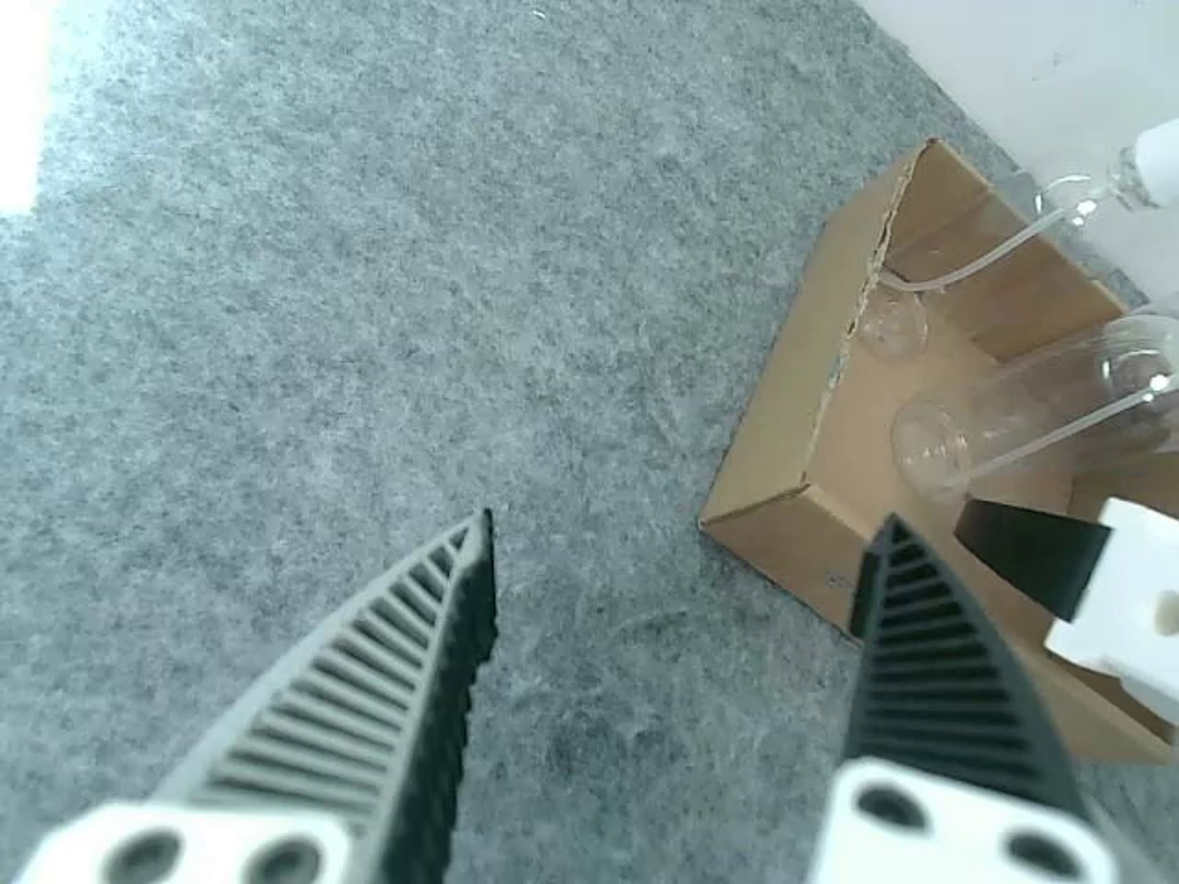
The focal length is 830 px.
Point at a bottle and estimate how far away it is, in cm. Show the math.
Position in the image: (1071, 395)
Opposite edges: (1027, 353), (1056, 467)
Size in pixels = √((1056 − 1027)² + (467 − 353)²) = 118 px
Physical size ≈ 4.5 cm
Distance = focal length × physical size / size in pixels = 830 × 4.5 / 118 = 31.7 cm
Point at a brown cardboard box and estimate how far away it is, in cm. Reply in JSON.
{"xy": [800, 542], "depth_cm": 25.3}
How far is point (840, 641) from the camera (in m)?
0.287
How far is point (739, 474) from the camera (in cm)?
27.2
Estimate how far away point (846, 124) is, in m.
0.365
